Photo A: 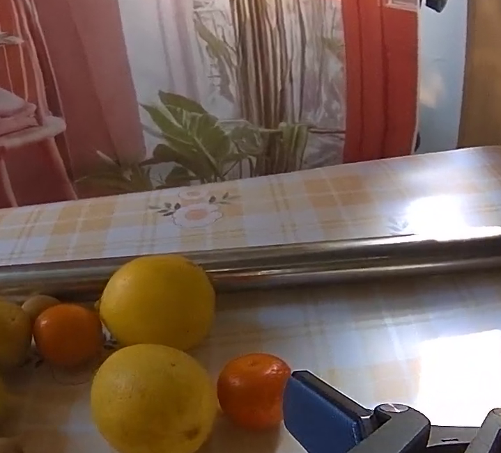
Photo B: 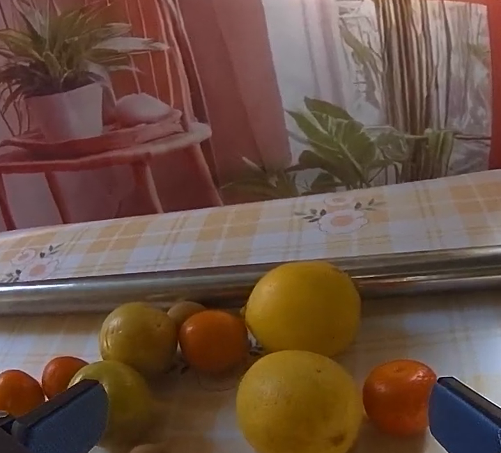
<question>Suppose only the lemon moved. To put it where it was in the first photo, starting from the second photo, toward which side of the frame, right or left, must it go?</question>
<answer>left</answer>
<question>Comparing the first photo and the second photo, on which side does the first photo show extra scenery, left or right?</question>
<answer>right</answer>
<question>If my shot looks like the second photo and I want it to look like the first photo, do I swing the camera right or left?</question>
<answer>right</answer>
